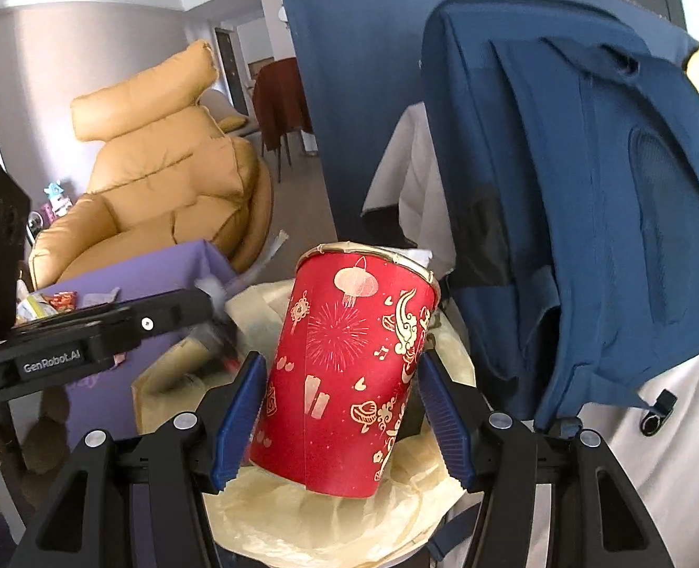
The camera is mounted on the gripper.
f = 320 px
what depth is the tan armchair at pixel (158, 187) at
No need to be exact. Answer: About 37 in
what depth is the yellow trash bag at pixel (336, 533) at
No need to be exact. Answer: About 5 in
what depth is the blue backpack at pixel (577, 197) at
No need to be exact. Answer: About 6 in
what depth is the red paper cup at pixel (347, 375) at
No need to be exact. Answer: About 4 in
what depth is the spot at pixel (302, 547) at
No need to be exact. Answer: About 5 in
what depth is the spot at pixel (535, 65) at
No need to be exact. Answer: About 6 in
